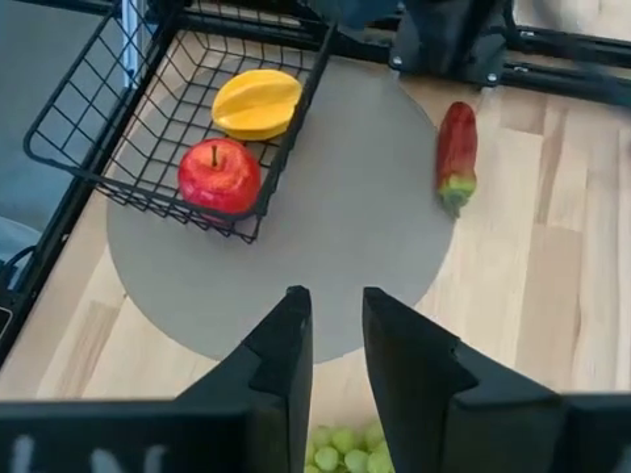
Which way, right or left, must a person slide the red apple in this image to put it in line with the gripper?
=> right
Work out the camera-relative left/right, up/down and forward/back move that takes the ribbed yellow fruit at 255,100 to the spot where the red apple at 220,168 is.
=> 2.8cm to the left / 8.0cm down / 5.0cm back
